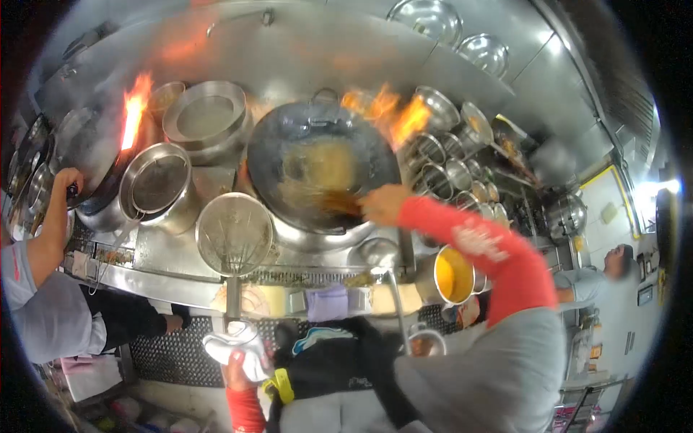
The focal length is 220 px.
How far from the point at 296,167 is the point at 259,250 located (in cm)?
27.1

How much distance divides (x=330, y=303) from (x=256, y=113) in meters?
0.834

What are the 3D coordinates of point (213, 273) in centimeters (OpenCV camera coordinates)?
(-35.3, 15.9, 55.4)

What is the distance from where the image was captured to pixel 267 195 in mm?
554

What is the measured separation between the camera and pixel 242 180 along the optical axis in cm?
64.0

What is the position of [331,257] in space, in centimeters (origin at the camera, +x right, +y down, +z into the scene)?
(-1.3, 13.1, 73.7)

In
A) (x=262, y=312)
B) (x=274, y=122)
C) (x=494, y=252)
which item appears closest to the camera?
(x=494, y=252)

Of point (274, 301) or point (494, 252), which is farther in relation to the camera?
point (274, 301)

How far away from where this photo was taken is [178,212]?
18.61 inches

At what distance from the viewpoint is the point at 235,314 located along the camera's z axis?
48.8 centimetres

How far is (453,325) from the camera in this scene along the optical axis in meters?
1.422

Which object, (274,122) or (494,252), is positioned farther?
(274,122)

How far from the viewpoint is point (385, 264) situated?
681 mm

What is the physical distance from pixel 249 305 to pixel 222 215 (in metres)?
0.270

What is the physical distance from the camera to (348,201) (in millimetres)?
594

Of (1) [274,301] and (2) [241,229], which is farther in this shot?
(2) [241,229]

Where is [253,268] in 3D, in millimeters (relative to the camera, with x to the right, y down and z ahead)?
(-250, 152, 631)

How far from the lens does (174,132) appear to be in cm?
59.8

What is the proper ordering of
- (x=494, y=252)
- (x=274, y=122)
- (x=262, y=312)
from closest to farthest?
(x=494, y=252) < (x=262, y=312) < (x=274, y=122)

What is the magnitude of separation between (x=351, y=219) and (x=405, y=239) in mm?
278

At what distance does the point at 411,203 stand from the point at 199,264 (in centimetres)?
59.2

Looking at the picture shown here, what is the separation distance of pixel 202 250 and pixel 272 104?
729 millimetres

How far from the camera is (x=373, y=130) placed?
70.1 cm
